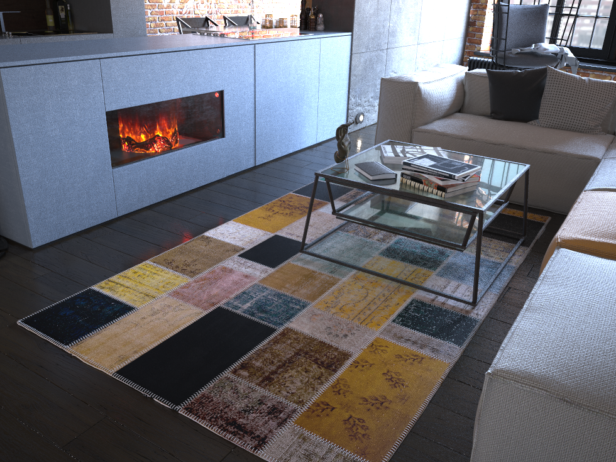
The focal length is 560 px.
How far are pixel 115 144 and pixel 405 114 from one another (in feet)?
5.83

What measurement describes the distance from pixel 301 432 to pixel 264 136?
263 centimetres

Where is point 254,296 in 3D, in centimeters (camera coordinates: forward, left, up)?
(226, 21, -26)

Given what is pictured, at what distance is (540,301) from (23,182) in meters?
2.15

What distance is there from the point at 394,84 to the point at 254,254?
1604 millimetres

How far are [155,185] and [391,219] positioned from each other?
54.1 inches

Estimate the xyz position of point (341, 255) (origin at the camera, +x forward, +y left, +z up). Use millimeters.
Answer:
(2628, -159, -116)

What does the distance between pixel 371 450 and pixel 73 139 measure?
1.97 m

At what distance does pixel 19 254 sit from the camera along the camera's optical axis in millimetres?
2548

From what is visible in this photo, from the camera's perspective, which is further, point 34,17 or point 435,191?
point 34,17

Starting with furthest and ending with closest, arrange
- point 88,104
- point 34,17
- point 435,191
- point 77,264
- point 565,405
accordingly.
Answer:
1. point 34,17
2. point 88,104
3. point 77,264
4. point 435,191
5. point 565,405

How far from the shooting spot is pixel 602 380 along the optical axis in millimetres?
1259

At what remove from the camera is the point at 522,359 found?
1.34 meters

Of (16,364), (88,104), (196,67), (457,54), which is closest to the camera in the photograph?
(16,364)

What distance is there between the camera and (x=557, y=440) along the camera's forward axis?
1253 mm

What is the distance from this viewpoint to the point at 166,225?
2905 millimetres

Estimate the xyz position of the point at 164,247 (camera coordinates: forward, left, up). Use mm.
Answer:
(2666, 686, -81)

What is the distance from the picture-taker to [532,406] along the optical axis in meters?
1.27

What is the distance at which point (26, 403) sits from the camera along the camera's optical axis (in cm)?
166

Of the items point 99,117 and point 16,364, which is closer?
point 16,364

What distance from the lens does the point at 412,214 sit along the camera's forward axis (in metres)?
2.63

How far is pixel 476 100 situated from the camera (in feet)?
13.0

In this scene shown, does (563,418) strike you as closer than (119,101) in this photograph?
Yes
